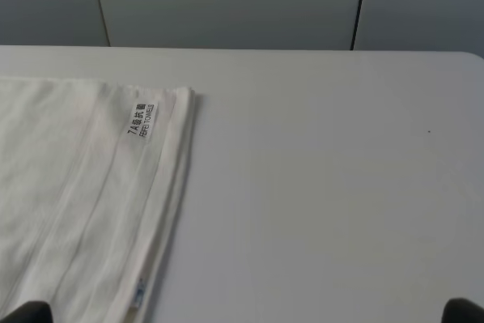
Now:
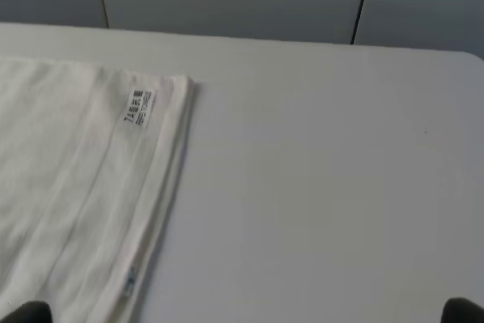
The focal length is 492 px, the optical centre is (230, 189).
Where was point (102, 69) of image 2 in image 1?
[105, 84]
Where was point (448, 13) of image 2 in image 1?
[448, 13]
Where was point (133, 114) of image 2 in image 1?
[136, 127]
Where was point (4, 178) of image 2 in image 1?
[10, 195]
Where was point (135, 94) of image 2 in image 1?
[138, 107]
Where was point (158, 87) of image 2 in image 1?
[160, 100]
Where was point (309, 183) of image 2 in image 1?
[316, 186]
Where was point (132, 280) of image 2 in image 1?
[141, 291]
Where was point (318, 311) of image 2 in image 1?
[332, 314]
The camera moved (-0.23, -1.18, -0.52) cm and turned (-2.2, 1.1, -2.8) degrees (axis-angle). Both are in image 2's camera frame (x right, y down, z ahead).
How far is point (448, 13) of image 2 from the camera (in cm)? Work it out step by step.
Same point in image 1: (448, 13)
Lens distortion: small
Corrected for the turn = (448, 13) rotated by (2.2, -1.1, 2.8) degrees = (449, 4)
Parallax in y = 4 - 13 = -9 px, too small to triangulate
Depth ≈ 71.9 cm
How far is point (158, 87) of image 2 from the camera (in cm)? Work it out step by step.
Same point in image 1: (160, 100)
Lens distortion: small
Corrected for the turn = (160, 100) rotated by (2.2, -1.1, 2.8) degrees = (155, 76)
Parallax in y = 76 - 87 = -11 px
Pixels from centre = 76 - 189 = -113 px
Depth = (focal length * move down - pixels from centre * move ahead) / parallax = (492 * (-1.18) - (-113) * (-0.52)) / (-11) = (-580.56 - 58.76) / (-11) = -639.32 / (-11) = 58.1 cm
